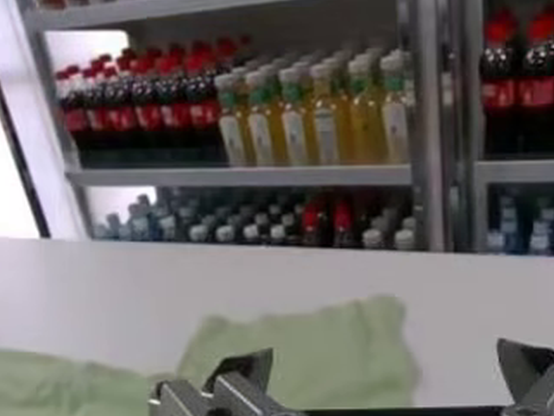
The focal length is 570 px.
**Question:** Say which is nearer to the lens: the surface at <371, 225> or the surface at <546, 166>.
**Answer:** the surface at <546, 166>

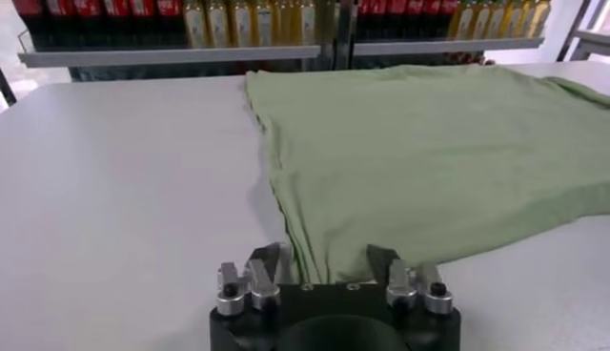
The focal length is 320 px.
**Question:** Say which is nearer to the lens: the surface at <98, 171> or the surface at <414, 144>.
**Answer:** the surface at <98, 171>

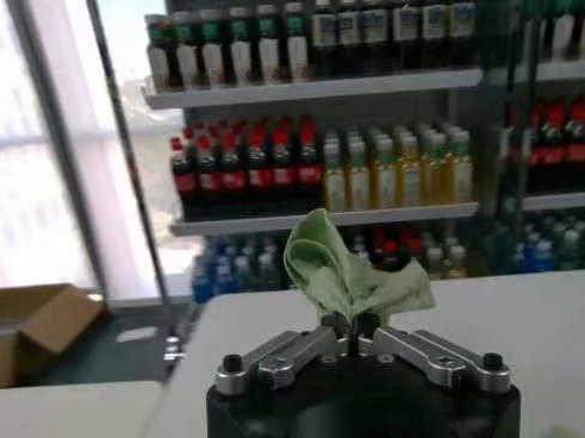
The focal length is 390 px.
**Question:** Say which is nearer to the lens: the surface at <116, 191> or the surface at <508, 226>.
**Answer:** the surface at <508, 226>

